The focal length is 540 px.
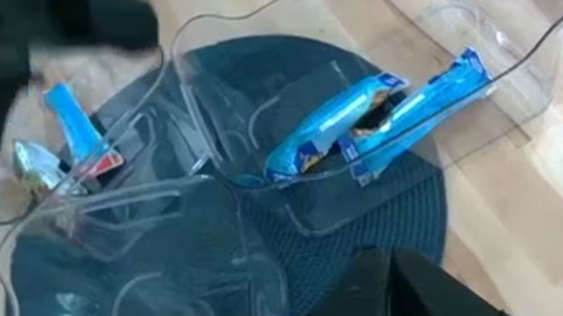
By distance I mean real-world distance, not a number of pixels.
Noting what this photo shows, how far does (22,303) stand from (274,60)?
0.30 metres

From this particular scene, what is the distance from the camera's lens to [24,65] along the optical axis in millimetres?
235

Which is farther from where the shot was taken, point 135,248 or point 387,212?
point 135,248

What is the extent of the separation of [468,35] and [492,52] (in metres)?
0.03

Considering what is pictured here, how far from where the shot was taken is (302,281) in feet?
1.28

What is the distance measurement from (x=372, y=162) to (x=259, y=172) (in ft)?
0.32

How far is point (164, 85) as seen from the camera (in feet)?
1.34

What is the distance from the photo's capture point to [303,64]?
0.50 meters

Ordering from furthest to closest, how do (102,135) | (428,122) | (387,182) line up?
(102,135) > (387,182) > (428,122)

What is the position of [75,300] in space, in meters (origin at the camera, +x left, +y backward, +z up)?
(0.164, -0.453, -0.115)

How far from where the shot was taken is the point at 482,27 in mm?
450

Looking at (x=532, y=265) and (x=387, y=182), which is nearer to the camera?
(x=532, y=265)

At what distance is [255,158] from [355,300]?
1.265 ft

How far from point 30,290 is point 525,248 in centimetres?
39.9

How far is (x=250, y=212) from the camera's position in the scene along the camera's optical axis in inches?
17.03

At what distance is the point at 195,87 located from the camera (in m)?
0.40

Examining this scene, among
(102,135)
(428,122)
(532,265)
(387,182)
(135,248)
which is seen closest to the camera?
(532,265)

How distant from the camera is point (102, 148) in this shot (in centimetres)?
50.7

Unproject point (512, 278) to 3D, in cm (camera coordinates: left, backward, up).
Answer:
(-15.2, -33.9, -7.9)

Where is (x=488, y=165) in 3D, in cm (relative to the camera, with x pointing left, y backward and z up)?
(-15.3, -38.5, -0.5)

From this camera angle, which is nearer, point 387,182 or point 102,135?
point 387,182

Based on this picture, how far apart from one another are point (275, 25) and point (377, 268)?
1.557 ft

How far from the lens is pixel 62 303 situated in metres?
0.46
